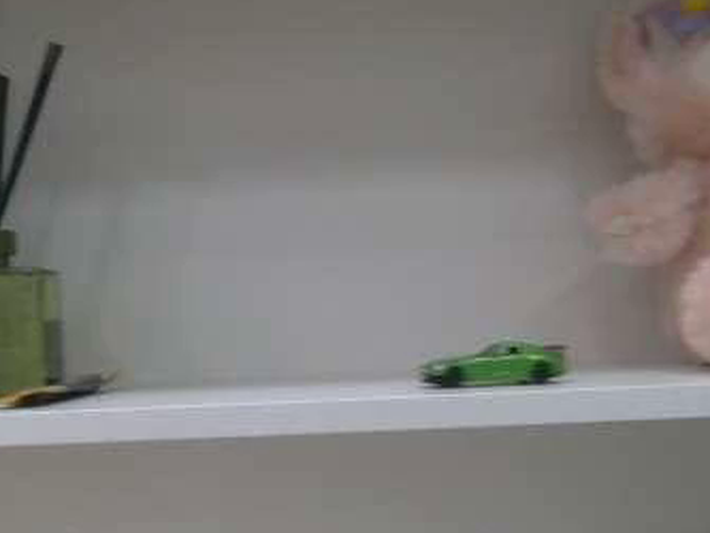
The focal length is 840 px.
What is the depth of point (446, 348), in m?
0.678
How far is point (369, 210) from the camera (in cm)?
67.7
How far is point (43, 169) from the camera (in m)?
0.690
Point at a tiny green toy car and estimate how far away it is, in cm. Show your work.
Location: (508, 361)
Edges: (420, 367), (565, 360)
Size in the image = sqrt((565 - 420)^2 + (367 - 360)^2) = 145 px
Actual size ≈ 8.2 cm
Depth = focal length * actual size / size in the image = 840 * 8.2 / 145 = 47.5 cm
